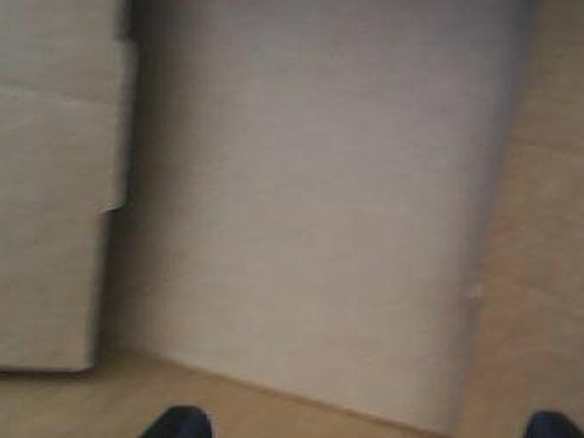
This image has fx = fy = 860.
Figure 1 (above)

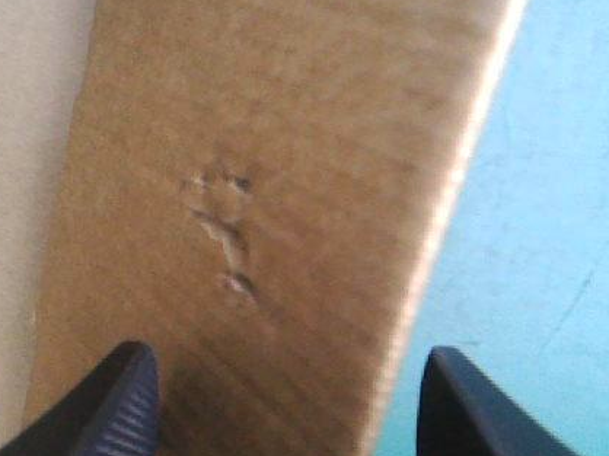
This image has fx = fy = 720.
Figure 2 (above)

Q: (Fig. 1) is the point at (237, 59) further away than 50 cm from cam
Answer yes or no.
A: No
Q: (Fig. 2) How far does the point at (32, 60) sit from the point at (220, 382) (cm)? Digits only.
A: 10.6
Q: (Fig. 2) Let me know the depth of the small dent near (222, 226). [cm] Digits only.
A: 11.6
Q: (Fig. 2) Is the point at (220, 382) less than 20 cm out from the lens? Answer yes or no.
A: Yes
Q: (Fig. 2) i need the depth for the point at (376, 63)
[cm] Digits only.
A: 9.0
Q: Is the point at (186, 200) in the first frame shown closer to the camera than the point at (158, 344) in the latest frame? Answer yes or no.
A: No
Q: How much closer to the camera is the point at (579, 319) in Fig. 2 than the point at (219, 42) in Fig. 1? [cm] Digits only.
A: 13.6
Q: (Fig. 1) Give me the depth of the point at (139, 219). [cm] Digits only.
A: 35.3
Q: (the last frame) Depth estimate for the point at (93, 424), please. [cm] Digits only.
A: 9.0
